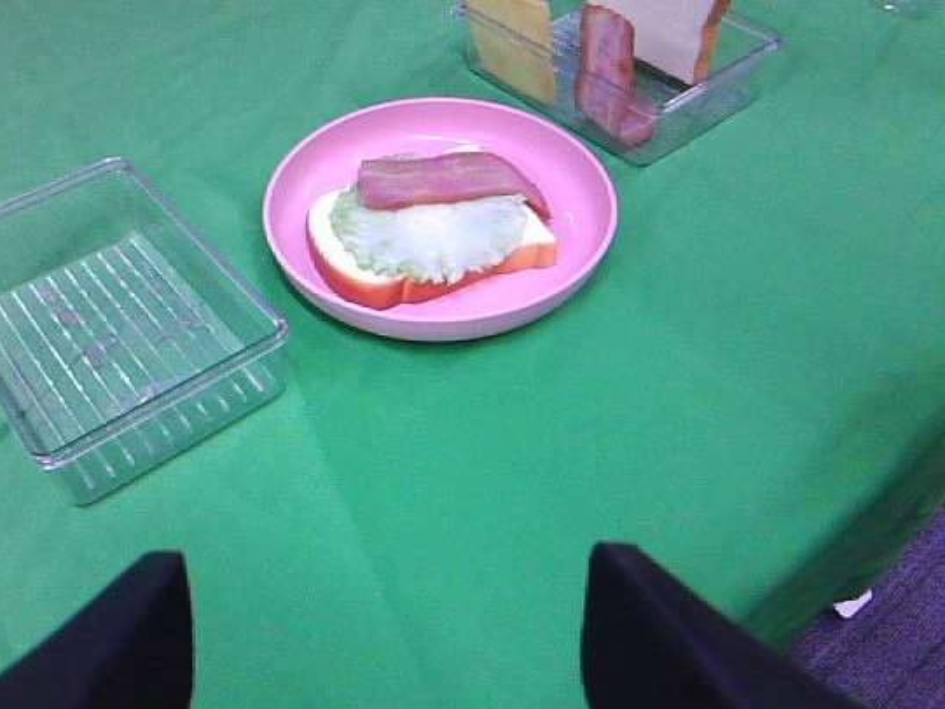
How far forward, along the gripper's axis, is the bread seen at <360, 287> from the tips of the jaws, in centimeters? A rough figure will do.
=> About 37 cm.
